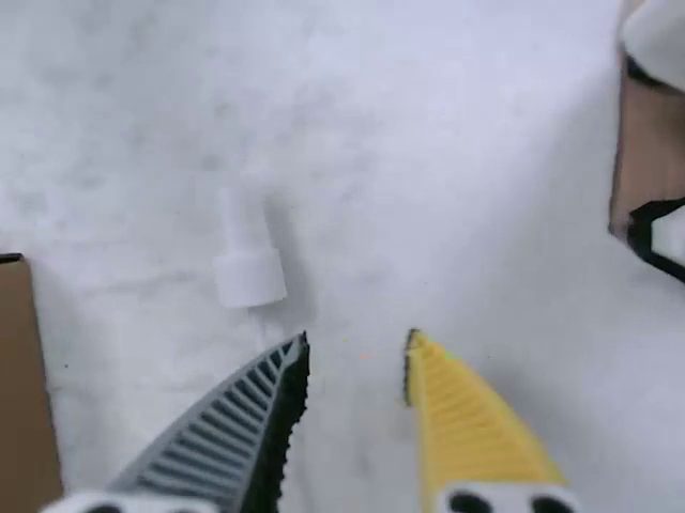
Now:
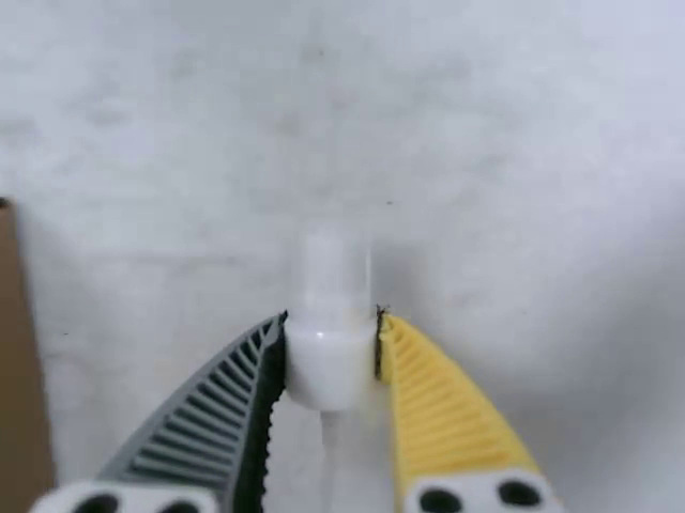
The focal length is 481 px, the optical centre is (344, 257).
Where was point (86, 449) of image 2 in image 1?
[106, 442]
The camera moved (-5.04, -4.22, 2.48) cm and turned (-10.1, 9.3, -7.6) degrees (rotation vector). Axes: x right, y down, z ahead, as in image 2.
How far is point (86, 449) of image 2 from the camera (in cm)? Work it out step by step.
Same point in image 1: (106, 442)
Lens distortion: small
Without the rotation = (106, 442) rotated by (10.1, -9.3, 7.6) degrees = (-5, 324)
Disparity in y = 324 - 449 = -125 px
Pixels from centre = 324 - 257 = 67 px
Depth = (focal length * move down - pixels from centre * move ahead) / disparity = (481 * (-4.22) - 67 * 2.48) / (-125) = (-2029.82 - 166.16) / (-125) = -2195.98 / (-125) = 17.6 cm
